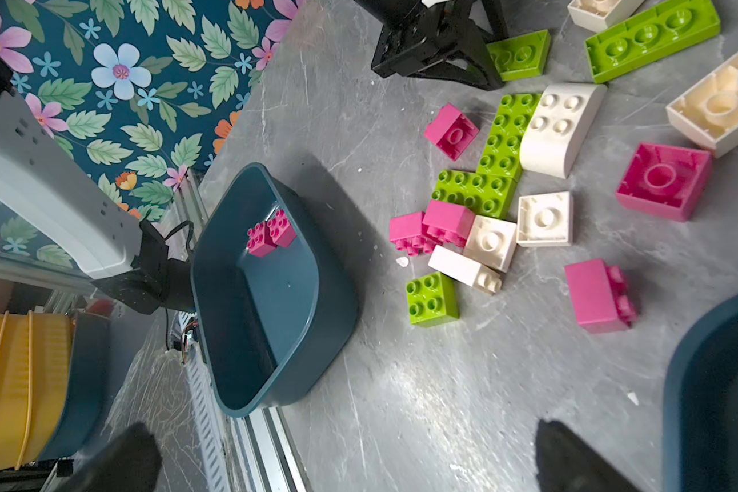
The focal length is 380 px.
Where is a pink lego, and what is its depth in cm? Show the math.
Pixel: (668, 172)
Edges: (655, 215), (672, 146)
Apparent span = √((672 − 655)² + (215 − 146)²) = 71 px
True span ≈ 3.7 cm
Distance = focal length × true span / apparent span = 380 × 3.7 / 71 = 19.8 cm
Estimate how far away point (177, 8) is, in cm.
65.7
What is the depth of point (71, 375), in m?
0.692
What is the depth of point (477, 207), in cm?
29.2
